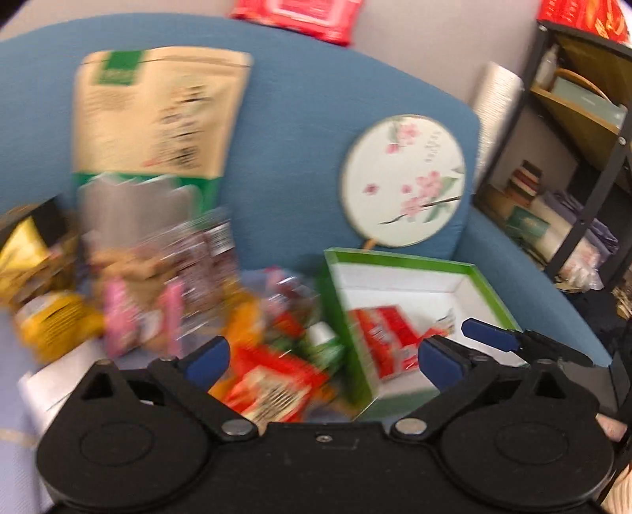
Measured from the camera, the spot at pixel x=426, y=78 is forty-three centimetres away.
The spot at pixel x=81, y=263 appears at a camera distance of twenty-eight centimetres.
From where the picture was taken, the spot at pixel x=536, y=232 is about fifty-nine centimetres away.
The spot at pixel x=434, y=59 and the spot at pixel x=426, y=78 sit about four centimetres from each other.
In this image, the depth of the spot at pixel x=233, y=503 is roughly four centimetres.
